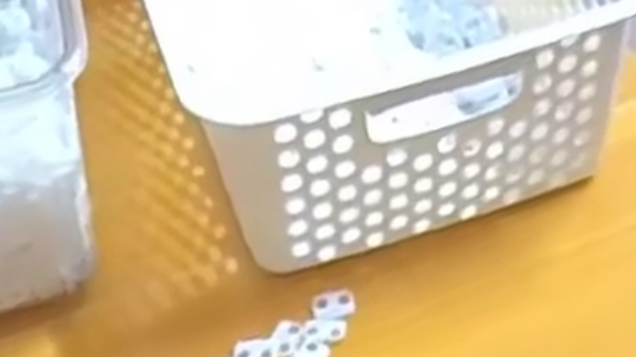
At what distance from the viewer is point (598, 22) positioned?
19.14 inches

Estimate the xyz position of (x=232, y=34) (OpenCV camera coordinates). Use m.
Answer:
(-0.047, -0.079, 0.642)

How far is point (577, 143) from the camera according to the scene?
21.08 inches

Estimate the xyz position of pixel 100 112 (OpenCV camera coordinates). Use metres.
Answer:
(-0.118, -0.036, 0.642)

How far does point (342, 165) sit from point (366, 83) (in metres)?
0.131

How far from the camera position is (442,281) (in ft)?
1.721

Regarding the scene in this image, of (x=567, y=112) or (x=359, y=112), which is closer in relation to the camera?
(x=359, y=112)

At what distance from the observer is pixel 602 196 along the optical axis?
55.2 centimetres

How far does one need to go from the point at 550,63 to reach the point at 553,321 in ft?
0.360

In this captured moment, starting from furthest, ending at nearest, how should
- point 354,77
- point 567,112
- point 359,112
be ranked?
1. point 354,77
2. point 567,112
3. point 359,112

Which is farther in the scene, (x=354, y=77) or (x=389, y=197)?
(x=354, y=77)

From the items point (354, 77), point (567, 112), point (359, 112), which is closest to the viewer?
point (359, 112)

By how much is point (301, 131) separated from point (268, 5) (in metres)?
0.215

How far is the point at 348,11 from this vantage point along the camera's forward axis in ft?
2.145

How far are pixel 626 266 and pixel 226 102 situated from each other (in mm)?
213

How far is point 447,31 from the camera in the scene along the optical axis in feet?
2.074

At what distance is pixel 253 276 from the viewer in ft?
1.774

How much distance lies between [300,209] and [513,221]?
0.358ft

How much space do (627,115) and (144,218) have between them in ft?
0.815

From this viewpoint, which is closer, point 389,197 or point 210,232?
point 389,197

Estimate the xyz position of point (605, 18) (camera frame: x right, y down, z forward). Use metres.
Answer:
(0.121, -0.067, 0.487)

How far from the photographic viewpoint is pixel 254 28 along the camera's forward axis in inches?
25.49

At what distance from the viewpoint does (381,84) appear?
0.614m
